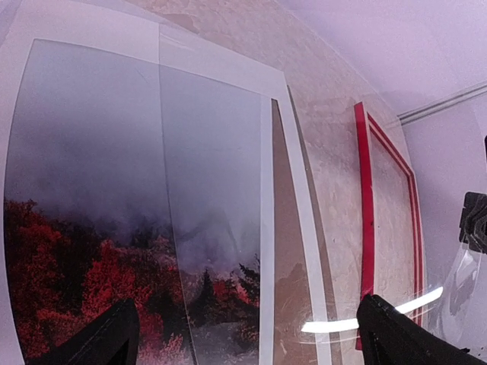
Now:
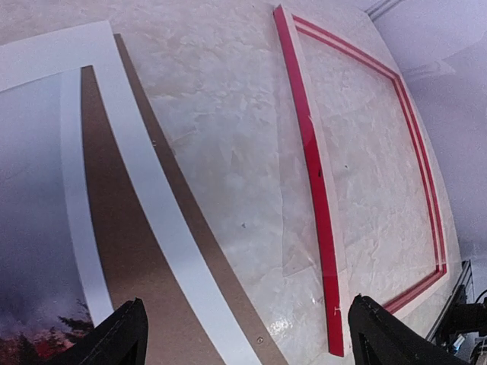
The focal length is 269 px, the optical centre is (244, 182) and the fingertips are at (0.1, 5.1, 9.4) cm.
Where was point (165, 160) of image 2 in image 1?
[310, 182]
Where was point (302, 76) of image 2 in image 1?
[370, 158]
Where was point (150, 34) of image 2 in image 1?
[300, 94]
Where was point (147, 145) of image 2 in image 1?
[303, 170]
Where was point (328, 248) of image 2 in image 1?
[368, 273]
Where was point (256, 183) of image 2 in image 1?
[341, 217]
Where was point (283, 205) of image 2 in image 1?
[350, 236]
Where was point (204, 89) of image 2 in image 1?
[324, 147]
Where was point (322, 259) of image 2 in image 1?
[362, 280]
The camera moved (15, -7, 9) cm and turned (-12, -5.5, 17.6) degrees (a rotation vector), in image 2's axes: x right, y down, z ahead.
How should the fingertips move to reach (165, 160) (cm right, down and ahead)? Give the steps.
Same point in image 1: (310, 182)
Lens distortion: small
Corrected for the turn = (310, 182) rotated by (12, 5.5, -17.6) degrees = (328, 99)
Disparity in x = 328 - 165 = 163 px
Pixels from centre = 328 - 244 = 84 px
Depth = (focal length * move right - pixels from centre * move ahead) / disparity = (269 * 15 - 84 * 9) / 163 = (4035 - 756) / 163 = 3279 / 163 = 20.1 cm
Right of the camera ~ -6.1 cm
Down from the camera ~ -1.8 cm
From the fingertips = (right, down, depth) - fingertips = (-6.1, -1.8, 20.1) - (0.1, 5.1, 9.4) = (-6.2, -6.9, 10.7) cm
Would closing now pinch that exact spot? no
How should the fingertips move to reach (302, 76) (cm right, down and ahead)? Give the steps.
Same point in image 1: (370, 158)
Lens distortion: too large to triangulate
Depth ~ 28.4 cm
Right of the camera ~ 6.6 cm
Down from the camera ~ -12.1 cm
From the fingertips = (right, down, depth) - fingertips = (6.6, -12.1, 28.4) - (0.1, 5.1, 9.4) = (6.5, -17.2, 19.0) cm
Would closing now pinch that exact spot? no
